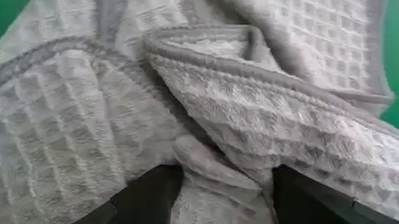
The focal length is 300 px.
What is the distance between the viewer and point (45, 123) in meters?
0.08

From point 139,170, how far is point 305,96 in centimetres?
5.8

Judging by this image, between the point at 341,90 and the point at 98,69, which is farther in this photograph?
the point at 341,90

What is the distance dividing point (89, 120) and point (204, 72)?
0.04m

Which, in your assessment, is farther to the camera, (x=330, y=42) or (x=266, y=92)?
(x=330, y=42)

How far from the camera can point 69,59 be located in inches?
3.50

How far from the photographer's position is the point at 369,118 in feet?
0.34

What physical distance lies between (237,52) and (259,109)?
0.03 metres

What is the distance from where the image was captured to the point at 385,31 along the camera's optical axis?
14.7cm

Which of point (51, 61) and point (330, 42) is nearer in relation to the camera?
point (51, 61)

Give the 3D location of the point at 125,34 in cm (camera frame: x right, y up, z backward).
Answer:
(-2.5, 2.6, -10.1)

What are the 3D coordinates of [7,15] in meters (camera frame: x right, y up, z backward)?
(-0.068, 0.034, -0.103)

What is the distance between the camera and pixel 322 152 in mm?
96

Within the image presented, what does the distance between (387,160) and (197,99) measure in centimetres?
6.7

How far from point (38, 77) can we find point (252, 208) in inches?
3.16

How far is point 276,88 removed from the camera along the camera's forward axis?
9.4cm

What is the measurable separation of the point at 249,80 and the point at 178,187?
43mm

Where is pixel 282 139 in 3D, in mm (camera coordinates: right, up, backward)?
(27, -9, -94)

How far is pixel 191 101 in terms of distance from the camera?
91 mm

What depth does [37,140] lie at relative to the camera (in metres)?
0.08

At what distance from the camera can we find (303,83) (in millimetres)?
96
